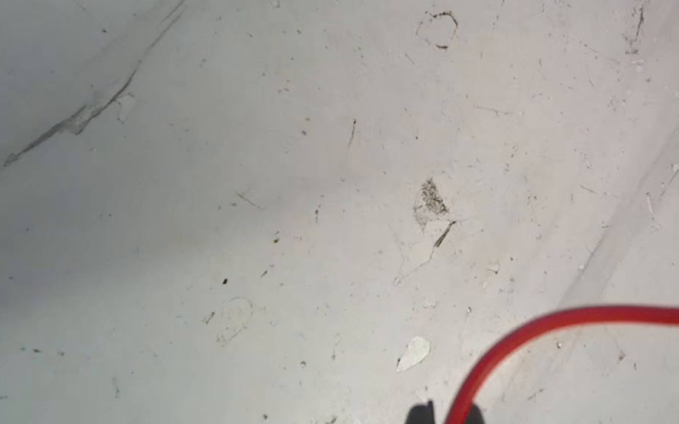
Camera-to-spot at (158, 147) range?
A: 337 mm
B: 155 mm
C: 229 mm
-> C: 229 mm
Determine whether the spot at (657, 375) or the spot at (328, 390) is closer to the camera.
A: the spot at (657, 375)
B: the spot at (328, 390)
-> B: the spot at (328, 390)
How far is the spot at (219, 185) from where the picture was taken?
A: 121 mm
B: 233 mm
C: 451 mm
-> B: 233 mm
Any idea how far the spot at (379, 317) is from the spot at (158, 147)?
A: 199 mm
B: 119 mm
-> B: 119 mm
I want to know how far the spot at (13, 387) is from the camera.
A: 219 mm
B: 1003 mm
C: 2146 mm
D: 469 mm
-> A: 219 mm
How far from the spot at (657, 375) is the spot at (219, 185)?
A: 264 mm
B: 523 mm
C: 133 mm
-> A: 264 mm
Is the spot at (379, 317) less than 140 mm out from the lens?
A: No
B: Yes
-> A: No
